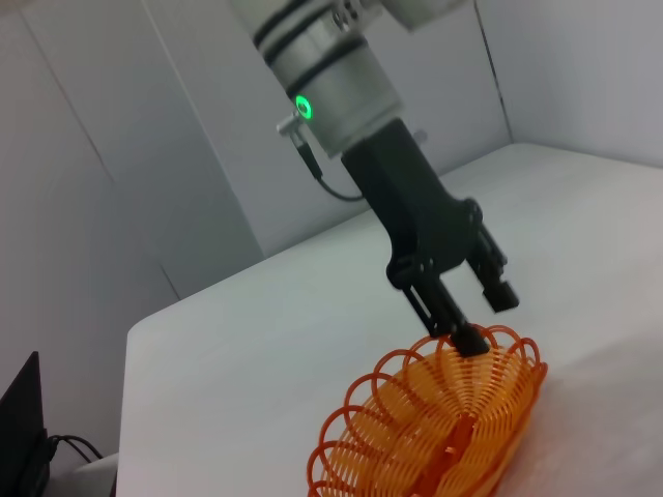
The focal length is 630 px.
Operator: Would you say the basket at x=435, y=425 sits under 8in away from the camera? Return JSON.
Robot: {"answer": false}
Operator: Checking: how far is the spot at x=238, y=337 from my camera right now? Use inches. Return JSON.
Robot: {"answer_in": 26.4}
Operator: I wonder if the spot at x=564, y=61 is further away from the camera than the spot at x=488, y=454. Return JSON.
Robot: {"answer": true}
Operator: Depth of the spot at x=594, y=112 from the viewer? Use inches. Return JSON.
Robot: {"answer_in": 28.2}
